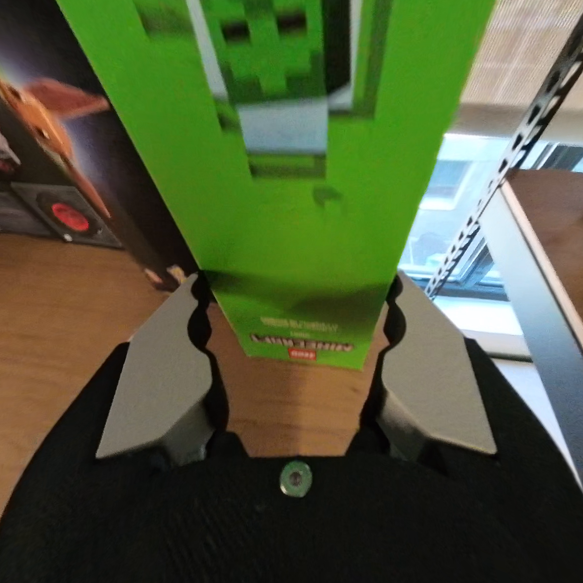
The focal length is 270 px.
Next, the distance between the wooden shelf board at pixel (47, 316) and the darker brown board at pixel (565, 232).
Just about 521 mm.

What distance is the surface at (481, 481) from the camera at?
Around 52 mm.

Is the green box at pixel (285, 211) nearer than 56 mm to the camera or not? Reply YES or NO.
NO

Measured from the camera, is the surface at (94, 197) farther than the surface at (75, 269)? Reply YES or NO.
NO

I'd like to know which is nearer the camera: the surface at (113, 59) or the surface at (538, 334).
The surface at (113, 59).

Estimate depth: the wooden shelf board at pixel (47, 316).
Roughly 252 mm from the viewpoint.

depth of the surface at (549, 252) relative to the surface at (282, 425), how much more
Something like 81 mm.

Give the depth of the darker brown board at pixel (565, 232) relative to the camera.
It's 281 mm away.

